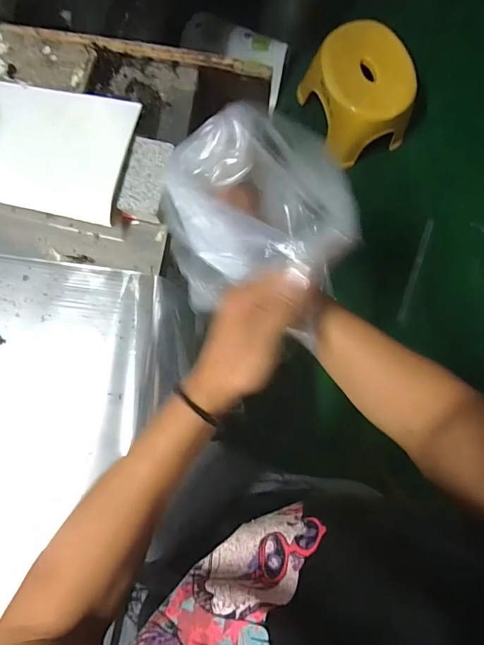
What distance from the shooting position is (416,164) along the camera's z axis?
47.66 inches

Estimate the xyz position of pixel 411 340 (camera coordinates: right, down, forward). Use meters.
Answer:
(0.486, 0.052, 1.154)

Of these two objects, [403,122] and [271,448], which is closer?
[271,448]

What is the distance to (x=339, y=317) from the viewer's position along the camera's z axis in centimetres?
38.8

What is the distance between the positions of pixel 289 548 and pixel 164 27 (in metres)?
1.347

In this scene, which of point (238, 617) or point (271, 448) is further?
point (271, 448)

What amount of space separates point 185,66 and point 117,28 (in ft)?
1.435

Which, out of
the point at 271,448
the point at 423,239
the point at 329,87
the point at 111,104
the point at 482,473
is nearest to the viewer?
the point at 482,473

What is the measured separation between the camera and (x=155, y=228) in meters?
0.533

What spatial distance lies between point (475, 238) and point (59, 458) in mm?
1175

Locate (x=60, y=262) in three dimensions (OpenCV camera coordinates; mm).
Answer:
(-236, -77, 523)

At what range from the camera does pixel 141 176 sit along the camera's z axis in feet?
1.655

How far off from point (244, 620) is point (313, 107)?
1290 mm

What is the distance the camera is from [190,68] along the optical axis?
56.4 centimetres

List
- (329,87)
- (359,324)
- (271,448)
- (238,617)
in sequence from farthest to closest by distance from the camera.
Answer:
(329,87), (271,448), (359,324), (238,617)

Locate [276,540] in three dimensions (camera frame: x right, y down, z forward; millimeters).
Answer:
(24, 147, 272)

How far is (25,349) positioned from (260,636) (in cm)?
43.1

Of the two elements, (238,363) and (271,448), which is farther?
(271,448)

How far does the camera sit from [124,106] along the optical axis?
0.509 metres

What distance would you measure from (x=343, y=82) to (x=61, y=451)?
105.9cm

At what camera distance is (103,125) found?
0.514 m

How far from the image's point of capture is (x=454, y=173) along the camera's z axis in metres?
1.195

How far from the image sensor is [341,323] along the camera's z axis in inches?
15.08
